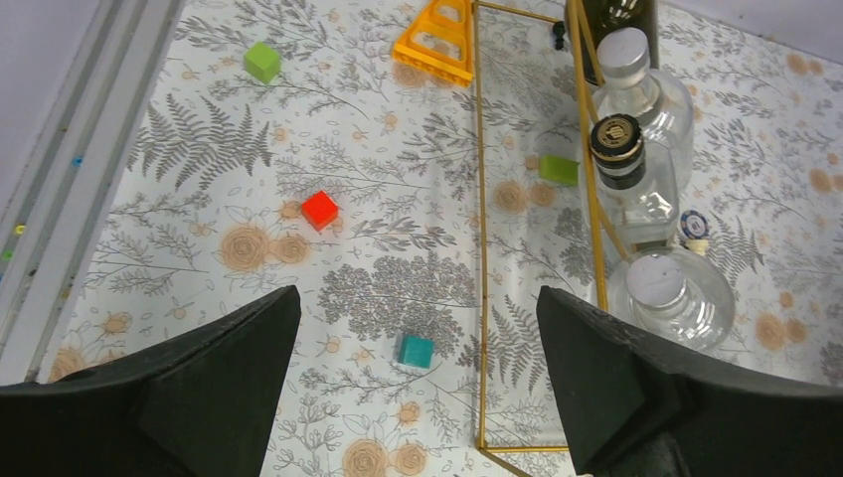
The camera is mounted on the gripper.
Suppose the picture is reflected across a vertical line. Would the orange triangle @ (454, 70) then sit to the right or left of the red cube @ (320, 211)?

left

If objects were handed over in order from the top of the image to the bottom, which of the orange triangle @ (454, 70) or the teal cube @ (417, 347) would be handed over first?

the orange triangle

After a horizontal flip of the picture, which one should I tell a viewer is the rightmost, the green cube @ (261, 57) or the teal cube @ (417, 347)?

the green cube

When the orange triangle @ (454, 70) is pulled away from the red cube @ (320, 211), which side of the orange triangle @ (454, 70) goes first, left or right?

right

